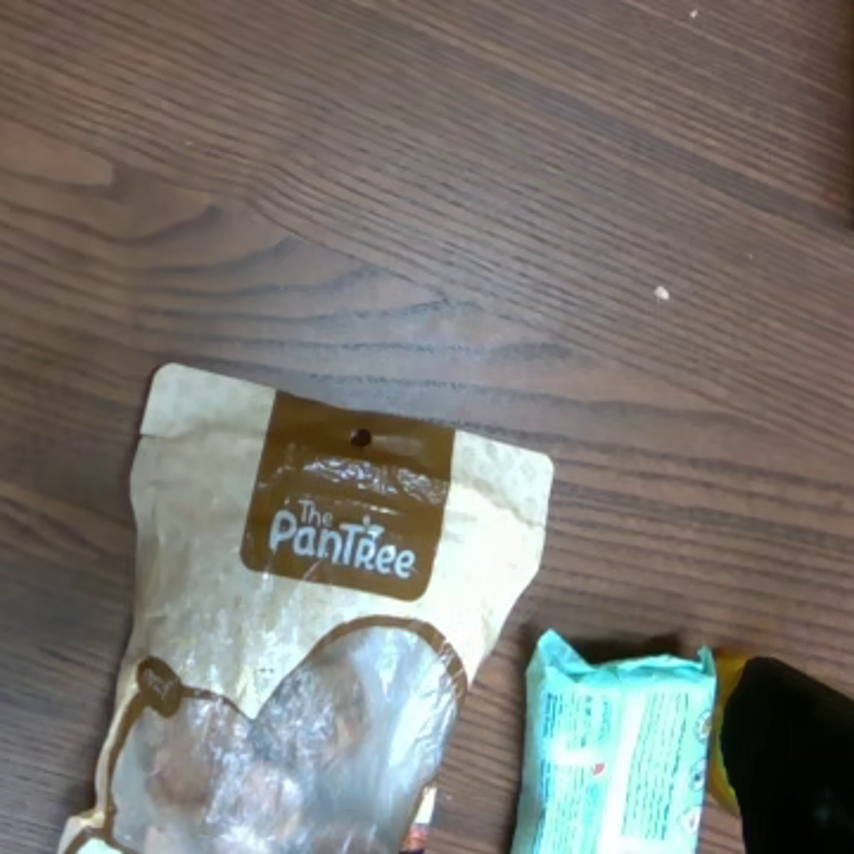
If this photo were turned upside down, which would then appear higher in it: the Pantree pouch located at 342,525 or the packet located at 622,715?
the packet

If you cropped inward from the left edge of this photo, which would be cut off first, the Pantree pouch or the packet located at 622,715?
the Pantree pouch

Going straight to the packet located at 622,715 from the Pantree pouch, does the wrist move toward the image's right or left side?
right

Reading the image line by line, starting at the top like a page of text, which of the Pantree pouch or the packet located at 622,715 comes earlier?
the Pantree pouch

